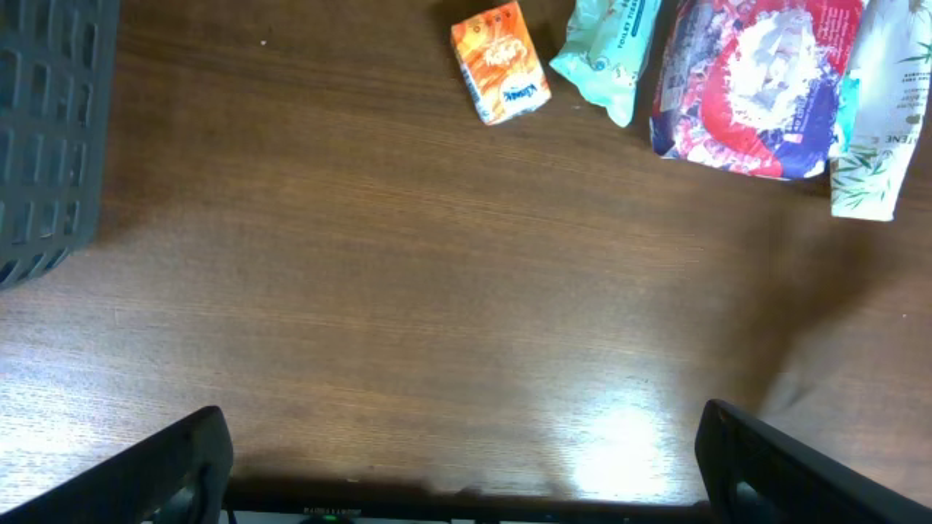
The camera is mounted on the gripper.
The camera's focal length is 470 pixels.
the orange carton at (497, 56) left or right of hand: right
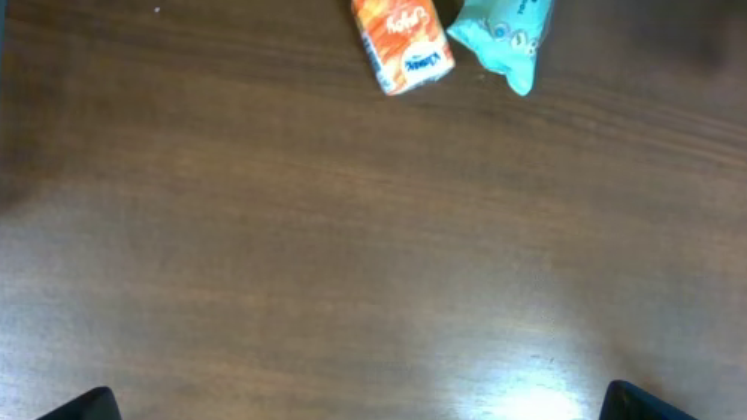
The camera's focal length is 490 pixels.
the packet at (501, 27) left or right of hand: right
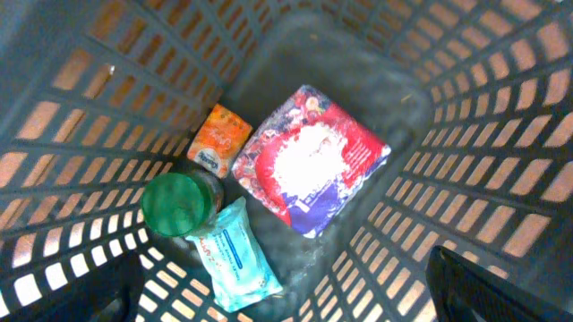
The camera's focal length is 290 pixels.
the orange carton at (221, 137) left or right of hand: left
